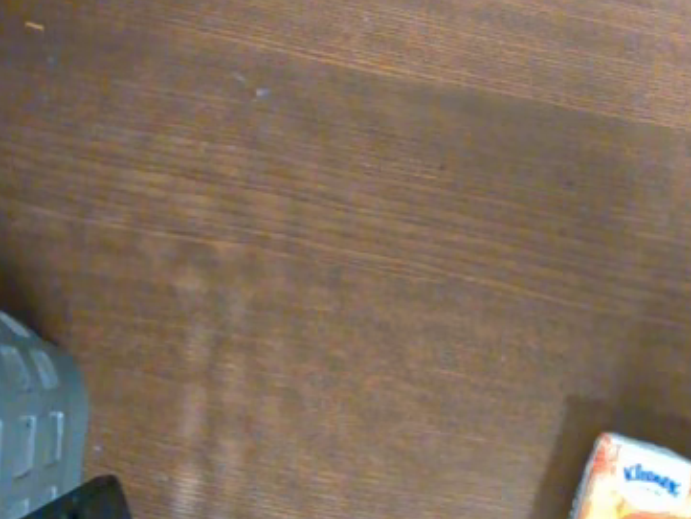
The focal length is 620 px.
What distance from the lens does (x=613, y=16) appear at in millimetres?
328

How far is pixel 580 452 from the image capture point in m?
0.295

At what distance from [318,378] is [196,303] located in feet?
0.243

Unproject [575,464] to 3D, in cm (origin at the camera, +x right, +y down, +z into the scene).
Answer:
(11.5, 10.3, 29.4)

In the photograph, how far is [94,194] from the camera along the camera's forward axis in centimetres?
35.0

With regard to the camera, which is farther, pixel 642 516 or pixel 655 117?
pixel 655 117

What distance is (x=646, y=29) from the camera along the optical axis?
12.78 inches

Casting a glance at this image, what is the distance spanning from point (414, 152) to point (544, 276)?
0.095m

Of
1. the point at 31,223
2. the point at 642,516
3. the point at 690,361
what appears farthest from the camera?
the point at 31,223

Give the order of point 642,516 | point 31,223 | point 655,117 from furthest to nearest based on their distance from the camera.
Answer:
point 31,223
point 655,117
point 642,516

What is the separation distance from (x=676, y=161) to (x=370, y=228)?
6.58 inches

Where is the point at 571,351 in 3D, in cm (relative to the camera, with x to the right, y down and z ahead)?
(11.5, 4.7, 30.3)

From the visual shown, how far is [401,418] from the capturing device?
1.017ft

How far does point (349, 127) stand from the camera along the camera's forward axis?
1.110 ft

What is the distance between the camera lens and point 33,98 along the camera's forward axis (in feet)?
1.194

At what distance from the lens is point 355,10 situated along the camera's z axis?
34.8cm

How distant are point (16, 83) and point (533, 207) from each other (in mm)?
284

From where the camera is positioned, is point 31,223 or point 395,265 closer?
point 395,265

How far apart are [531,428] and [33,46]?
1.096ft

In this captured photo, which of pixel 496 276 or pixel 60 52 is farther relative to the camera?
pixel 60 52

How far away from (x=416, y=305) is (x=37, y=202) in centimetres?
20.6

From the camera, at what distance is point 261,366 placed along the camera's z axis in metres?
0.324

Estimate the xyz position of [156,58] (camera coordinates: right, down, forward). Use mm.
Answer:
(-100, -108, 359)
